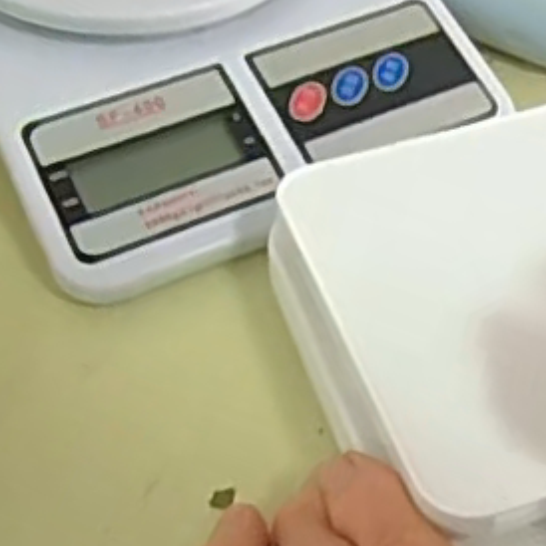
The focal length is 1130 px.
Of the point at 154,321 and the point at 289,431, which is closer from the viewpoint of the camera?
the point at 289,431

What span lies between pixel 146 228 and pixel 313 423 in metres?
0.082

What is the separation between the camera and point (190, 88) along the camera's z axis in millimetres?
365

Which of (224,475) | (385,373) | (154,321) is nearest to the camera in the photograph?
(385,373)

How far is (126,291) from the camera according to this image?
33.5cm

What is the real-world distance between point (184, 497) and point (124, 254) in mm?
80

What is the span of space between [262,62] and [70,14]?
6.4cm

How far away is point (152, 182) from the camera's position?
0.347 m

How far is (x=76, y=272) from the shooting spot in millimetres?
332

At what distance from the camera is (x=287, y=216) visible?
0.307m

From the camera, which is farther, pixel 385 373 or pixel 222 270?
pixel 222 270

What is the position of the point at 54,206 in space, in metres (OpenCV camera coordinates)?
(-0.065, -0.020, 0.340)

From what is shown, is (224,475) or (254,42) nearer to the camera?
(224,475)

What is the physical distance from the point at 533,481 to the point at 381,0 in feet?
0.679

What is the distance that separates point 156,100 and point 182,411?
106mm

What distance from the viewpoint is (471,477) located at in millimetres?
240

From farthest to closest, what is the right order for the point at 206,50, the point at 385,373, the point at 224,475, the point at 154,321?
the point at 206,50
the point at 154,321
the point at 224,475
the point at 385,373

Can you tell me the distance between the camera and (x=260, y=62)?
1.222ft

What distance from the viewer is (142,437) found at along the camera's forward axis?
0.307 m

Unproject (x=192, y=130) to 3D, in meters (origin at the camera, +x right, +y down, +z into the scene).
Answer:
(-0.025, -0.045, 0.357)

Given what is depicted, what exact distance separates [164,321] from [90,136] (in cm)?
6.5

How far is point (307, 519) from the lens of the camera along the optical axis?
0.254 metres

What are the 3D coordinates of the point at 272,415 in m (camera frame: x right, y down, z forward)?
(0.000, 0.038, 0.305)
